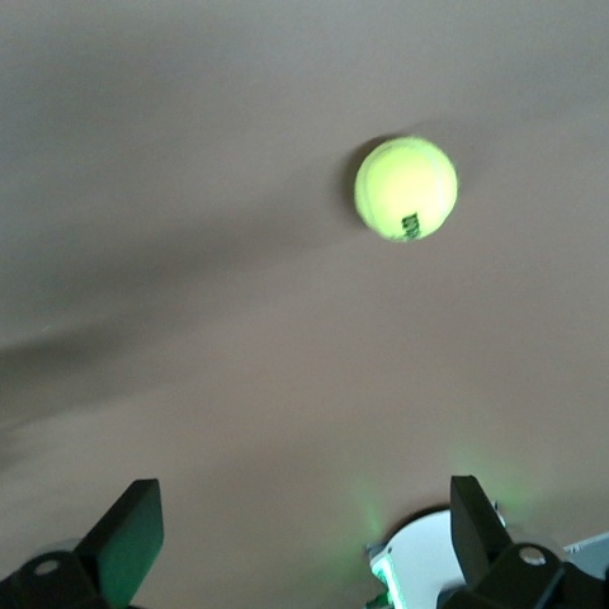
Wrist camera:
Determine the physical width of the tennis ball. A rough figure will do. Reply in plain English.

It measures about 66 mm.

